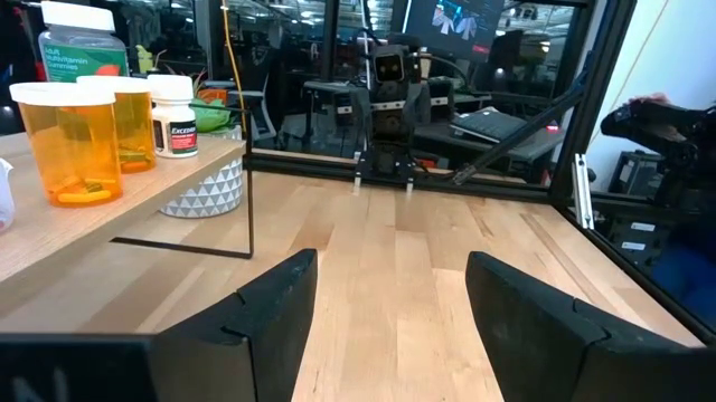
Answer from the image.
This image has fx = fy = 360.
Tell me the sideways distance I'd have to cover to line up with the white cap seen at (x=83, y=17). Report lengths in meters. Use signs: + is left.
0.249
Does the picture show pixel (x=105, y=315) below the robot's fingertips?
yes
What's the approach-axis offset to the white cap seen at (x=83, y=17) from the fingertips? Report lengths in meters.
0.246
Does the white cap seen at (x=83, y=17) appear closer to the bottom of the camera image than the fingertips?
no
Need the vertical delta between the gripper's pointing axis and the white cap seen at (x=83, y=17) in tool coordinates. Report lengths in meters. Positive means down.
-0.102
